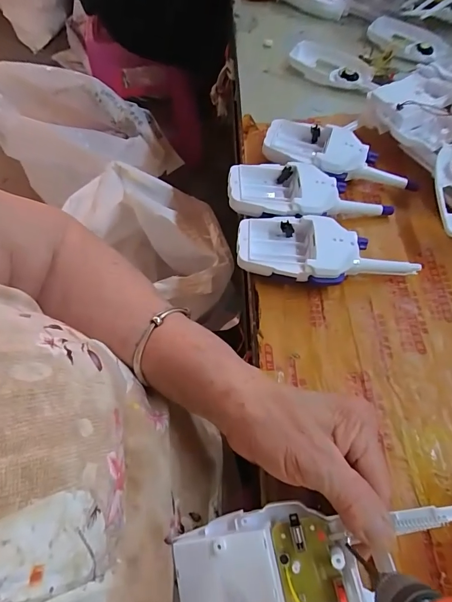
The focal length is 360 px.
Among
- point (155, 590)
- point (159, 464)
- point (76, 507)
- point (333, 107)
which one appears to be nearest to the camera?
point (76, 507)

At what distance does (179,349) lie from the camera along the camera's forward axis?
9.61 inches

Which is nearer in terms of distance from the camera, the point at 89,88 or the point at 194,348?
the point at 194,348

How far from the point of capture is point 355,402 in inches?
8.49

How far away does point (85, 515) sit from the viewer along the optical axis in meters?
0.150

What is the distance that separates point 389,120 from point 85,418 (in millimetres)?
420

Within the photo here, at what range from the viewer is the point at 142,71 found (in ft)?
4.475

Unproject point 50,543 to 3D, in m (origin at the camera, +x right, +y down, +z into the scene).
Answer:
(-0.066, 0.091, 0.137)

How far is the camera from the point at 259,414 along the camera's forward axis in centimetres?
21.1

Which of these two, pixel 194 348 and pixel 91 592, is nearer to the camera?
pixel 91 592

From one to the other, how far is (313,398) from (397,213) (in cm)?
27.0

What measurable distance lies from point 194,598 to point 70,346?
15.8 centimetres

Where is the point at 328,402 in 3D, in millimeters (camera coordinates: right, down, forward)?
(61, 60, 217)

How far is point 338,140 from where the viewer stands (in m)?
0.392

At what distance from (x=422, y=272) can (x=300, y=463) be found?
245mm

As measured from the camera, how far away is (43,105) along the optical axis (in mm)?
962

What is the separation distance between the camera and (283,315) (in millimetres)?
330

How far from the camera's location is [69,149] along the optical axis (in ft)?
2.622

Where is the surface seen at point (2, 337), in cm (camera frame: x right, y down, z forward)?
(-9.5, 1.6, 15.5)

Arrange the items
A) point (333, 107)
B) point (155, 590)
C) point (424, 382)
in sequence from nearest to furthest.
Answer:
point (155, 590)
point (424, 382)
point (333, 107)

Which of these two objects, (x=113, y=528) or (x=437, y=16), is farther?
(x=437, y=16)

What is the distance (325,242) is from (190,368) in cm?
17.1

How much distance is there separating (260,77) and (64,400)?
0.530m
